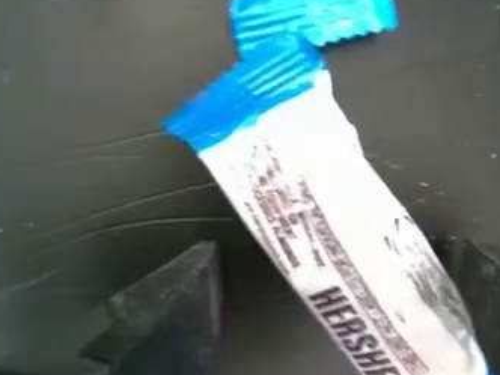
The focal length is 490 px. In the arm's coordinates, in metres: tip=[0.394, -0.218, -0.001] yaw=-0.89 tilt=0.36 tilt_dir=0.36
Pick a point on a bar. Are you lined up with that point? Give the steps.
Bar: at (336, 286)
Going straight down, the gripper lands at: (337, 269)
Error right in the image ~ -0.003 m
Error up in the image ~ -0.002 m
Image right, in the arm's axes = (cos(yaw), sin(yaw)) = (cos(-0.89), sin(-0.89)) = (0.629, -0.777)
Image up, in the arm's axes = (-sin(yaw), cos(yaw)) = (0.777, 0.629)
Move = error right * image right + error up * image up = -0.003 * (0.629, -0.777) + (-0.002) * (0.777, 0.629) = (-0.003, 0.001) m
New position = tip + move = (0.394, -0.218) + (-0.003, 0.001) = (0.391, -0.217) m
Distance to move = sqrt((-0.003)**2 + 0.001**2) = 0.003 m
Lined up (within 0.02 m)? 0.003 < 0.02, so yes
